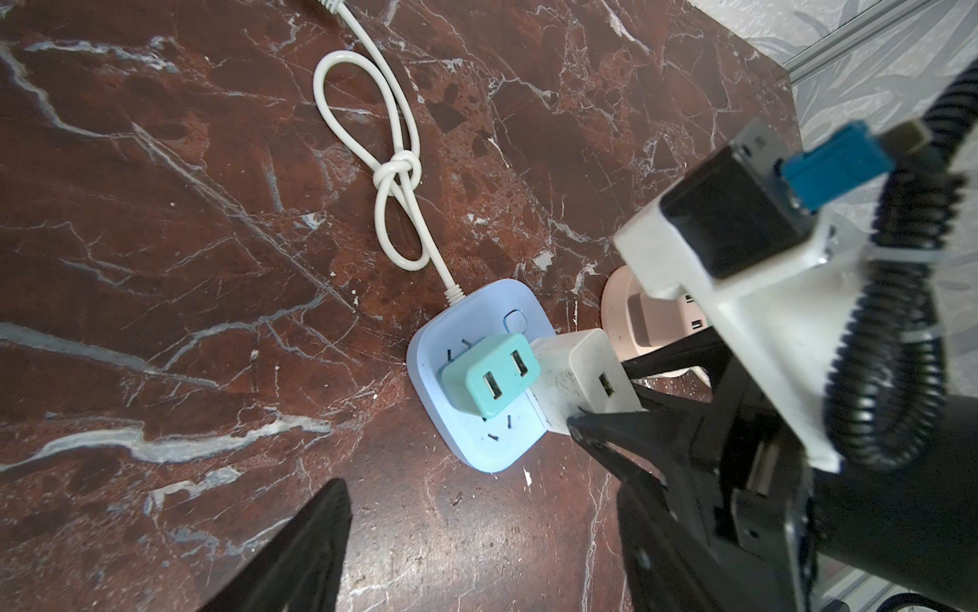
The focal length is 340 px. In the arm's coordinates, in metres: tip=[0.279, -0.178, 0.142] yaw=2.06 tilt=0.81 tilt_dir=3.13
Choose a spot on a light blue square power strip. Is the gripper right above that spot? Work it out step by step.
Light blue square power strip: pixel (504, 309)
Where the gripper would land: (383, 440)
Gap right in the image ≈ 0.067 m
Gap up in the image ≈ 0.077 m
Image right, in the arm's axes = (cos(yaw), sin(yaw)) = (cos(2.06), sin(2.06)) = (-0.470, 0.883)
Image up, in the arm's axes = (-sin(yaw), cos(yaw)) = (-0.883, -0.470)
Move = gap right · image right + gap up · image up = 0.067 · (-0.470, 0.883) + 0.077 · (-0.883, -0.470) = (-0.099, 0.023) m
Goal = tip + move = (0.279, -0.178) + (-0.099, 0.023) = (0.180, -0.155) m
Length of the move = √((-0.099)² + 0.023²) = 0.102 m
Lined up (within 0.02 m)? 0.102 ≥ 0.02, so no
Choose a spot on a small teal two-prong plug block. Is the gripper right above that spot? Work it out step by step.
Small teal two-prong plug block: pixel (490, 375)
Where the gripper would land: (383, 440)
Gap right in the image ≈ 0.034 m
Gap up in the image ≈ 0.035 m
Image right, in the arm's axes = (cos(yaw), sin(yaw)) = (cos(2.06), sin(2.06)) = (-0.470, 0.883)
Image up, in the arm's axes = (-sin(yaw), cos(yaw)) = (-0.883, -0.470)
Move = gap right · image right + gap up · image up = 0.034 · (-0.470, 0.883) + 0.035 · (-0.883, -0.470) = (-0.047, 0.014) m
Goal = tip + move = (0.279, -0.178) + (-0.047, 0.014) = (0.232, -0.164) m
Length of the move = √((-0.047)² + 0.014²) = 0.049 m
Lined up (within 0.02 m)? 0.049 ≥ 0.02, so no
